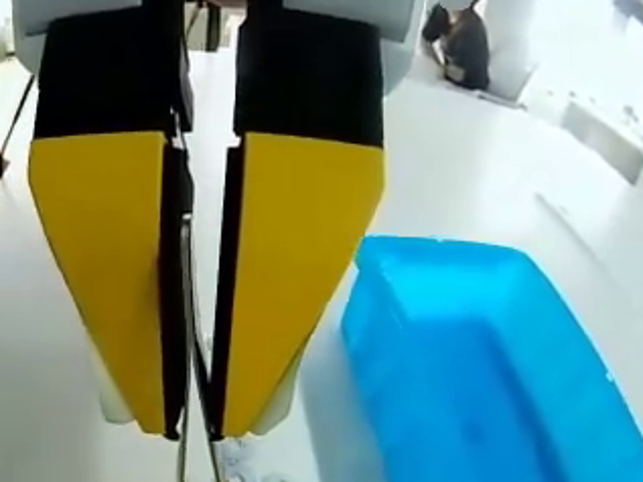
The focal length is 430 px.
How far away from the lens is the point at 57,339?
0.170 metres

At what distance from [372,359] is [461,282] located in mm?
80

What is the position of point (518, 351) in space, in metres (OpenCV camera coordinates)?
(0.119, 0.058, 0.229)

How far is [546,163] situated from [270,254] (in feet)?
2.385

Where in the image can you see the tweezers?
[187, 426]

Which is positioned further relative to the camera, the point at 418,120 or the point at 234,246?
the point at 418,120

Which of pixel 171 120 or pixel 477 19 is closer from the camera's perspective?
pixel 171 120

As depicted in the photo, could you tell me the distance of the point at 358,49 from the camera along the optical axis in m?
0.063

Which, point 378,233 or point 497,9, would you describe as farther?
point 497,9

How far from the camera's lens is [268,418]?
0.063m

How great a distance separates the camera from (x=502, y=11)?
3283 mm

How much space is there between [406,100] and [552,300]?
548 mm

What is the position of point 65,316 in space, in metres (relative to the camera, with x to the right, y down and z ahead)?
(-0.125, 0.036, 0.182)

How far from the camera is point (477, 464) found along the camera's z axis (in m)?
0.172

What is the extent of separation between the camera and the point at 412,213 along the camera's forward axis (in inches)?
13.85

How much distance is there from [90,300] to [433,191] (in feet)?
1.247

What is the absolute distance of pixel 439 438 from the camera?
0.132 metres

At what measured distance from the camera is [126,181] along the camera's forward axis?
5.3 centimetres
